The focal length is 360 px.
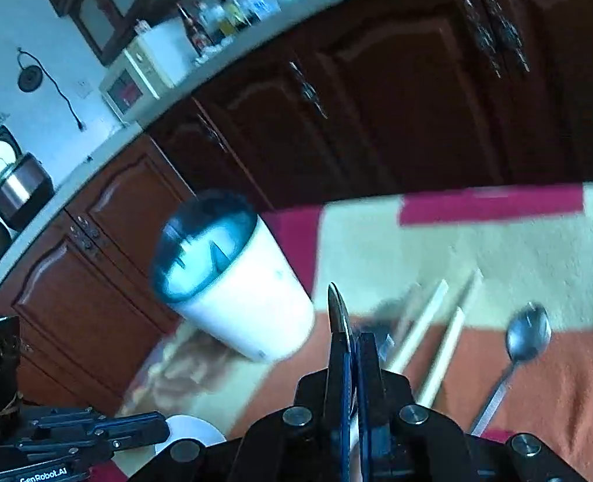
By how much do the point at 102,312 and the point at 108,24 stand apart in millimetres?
1291

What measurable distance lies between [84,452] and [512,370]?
0.278m

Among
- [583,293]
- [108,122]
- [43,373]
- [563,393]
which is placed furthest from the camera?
[108,122]

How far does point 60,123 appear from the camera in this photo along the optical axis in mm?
1428

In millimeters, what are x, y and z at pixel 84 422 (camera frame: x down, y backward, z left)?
(129, -207, 162)

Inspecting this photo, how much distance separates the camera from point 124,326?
1.197 metres

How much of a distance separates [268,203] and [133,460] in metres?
0.925

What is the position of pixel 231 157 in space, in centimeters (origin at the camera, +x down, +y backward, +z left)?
(-25.8, -109.0, 20.5)

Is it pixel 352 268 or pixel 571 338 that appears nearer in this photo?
pixel 571 338

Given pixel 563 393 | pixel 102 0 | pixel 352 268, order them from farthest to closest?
pixel 102 0
pixel 352 268
pixel 563 393

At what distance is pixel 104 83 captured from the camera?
1.447 metres

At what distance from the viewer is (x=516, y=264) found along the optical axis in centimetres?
23.0

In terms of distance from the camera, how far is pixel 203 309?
28.3cm

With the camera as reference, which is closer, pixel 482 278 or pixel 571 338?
pixel 571 338

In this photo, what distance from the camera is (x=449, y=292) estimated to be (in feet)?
0.877

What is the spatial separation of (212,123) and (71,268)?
681 mm

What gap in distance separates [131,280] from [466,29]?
1257 millimetres

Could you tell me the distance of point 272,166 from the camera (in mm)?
1026

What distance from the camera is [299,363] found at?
1.053ft

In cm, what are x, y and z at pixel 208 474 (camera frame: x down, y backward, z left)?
(5.0, -6.5, 2.1)

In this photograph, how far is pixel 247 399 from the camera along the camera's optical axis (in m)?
0.322

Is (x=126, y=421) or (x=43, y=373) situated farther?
(x=43, y=373)

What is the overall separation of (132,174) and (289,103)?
0.717 metres
